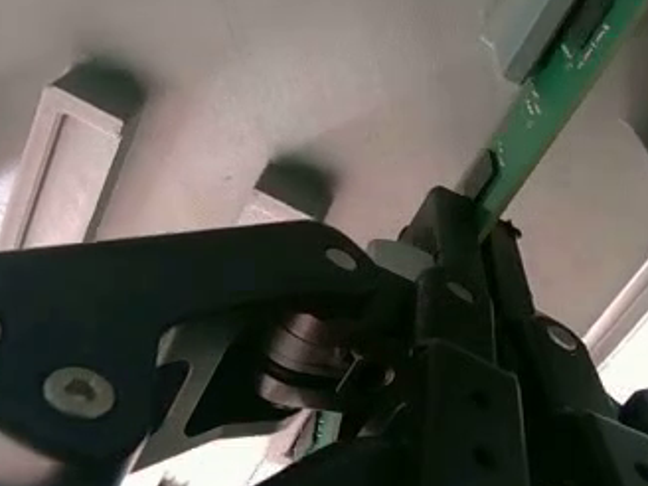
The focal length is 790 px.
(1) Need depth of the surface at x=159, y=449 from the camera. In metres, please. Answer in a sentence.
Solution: The distance from the camera to the surface at x=159, y=449 is 0.101 meters.
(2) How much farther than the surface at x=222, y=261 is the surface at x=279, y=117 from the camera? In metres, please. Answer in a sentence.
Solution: Along the viewing axis, the surface at x=279, y=117 lies beyond the surface at x=222, y=261 by 0.072 meters.
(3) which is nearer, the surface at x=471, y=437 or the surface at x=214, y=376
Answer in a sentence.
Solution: Between the surface at x=471, y=437 and the surface at x=214, y=376, the one that comes first in depth is the surface at x=471, y=437.
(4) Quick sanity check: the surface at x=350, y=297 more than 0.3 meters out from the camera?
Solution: no
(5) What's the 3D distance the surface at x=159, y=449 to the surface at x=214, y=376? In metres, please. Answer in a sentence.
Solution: The Euclidean distance from the surface at x=159, y=449 to the surface at x=214, y=376 measures 0.012 meters.
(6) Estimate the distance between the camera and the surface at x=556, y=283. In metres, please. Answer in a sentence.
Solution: In camera coordinates, the surface at x=556, y=283 has a depth of 0.188 meters.
